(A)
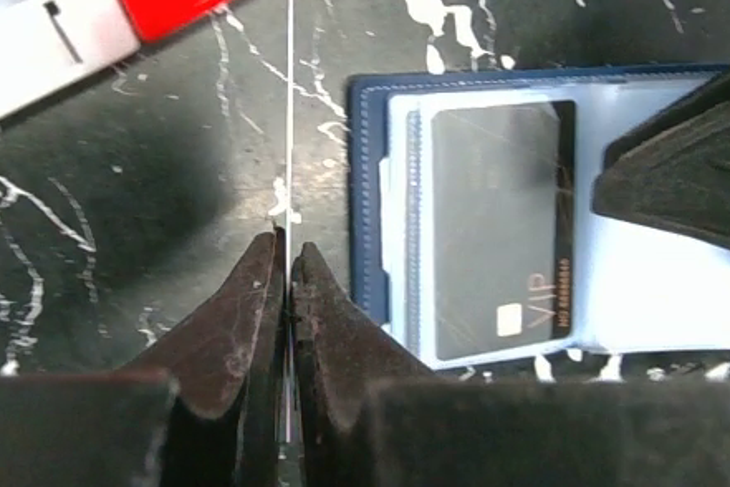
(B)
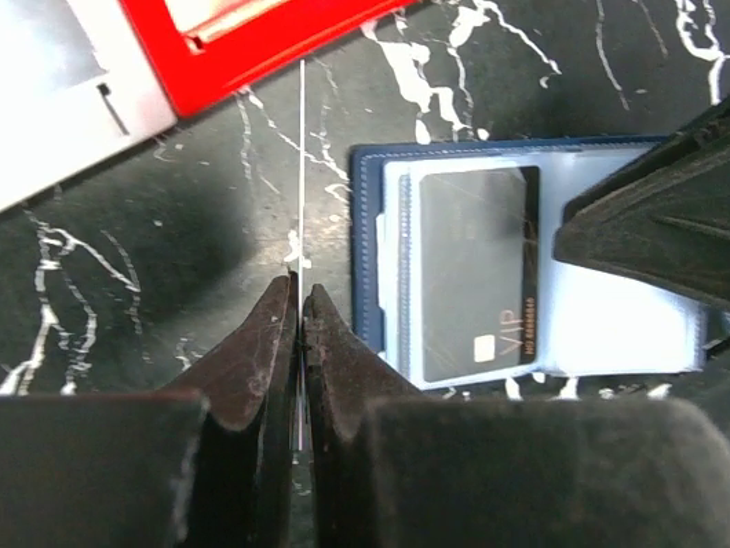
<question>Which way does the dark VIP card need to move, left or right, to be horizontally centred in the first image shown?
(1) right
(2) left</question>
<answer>2</answer>
